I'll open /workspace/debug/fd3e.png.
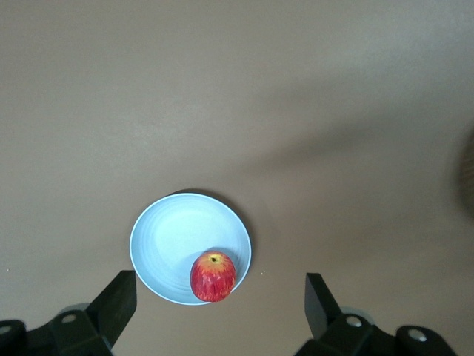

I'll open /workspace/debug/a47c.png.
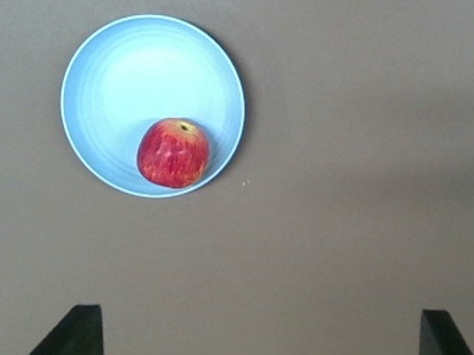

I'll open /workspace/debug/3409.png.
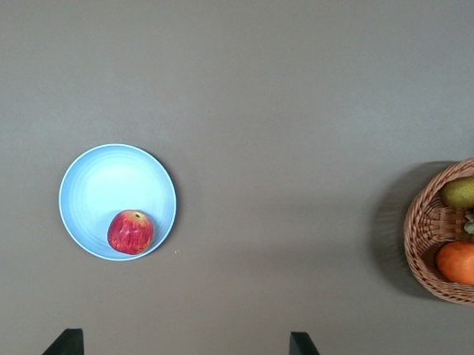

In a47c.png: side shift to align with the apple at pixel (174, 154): 11 centimetres to the left
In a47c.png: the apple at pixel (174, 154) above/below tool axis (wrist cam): 1 centimetre up
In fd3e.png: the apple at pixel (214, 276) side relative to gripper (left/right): left
